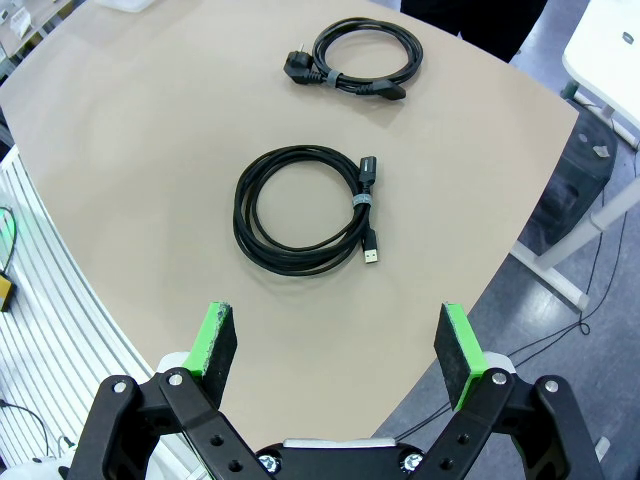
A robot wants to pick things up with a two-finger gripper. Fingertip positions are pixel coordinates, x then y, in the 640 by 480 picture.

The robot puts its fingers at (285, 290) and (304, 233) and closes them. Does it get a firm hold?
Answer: Yes

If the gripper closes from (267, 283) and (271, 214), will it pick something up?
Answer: Yes

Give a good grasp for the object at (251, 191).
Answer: [[229, 210], [268, 209]]

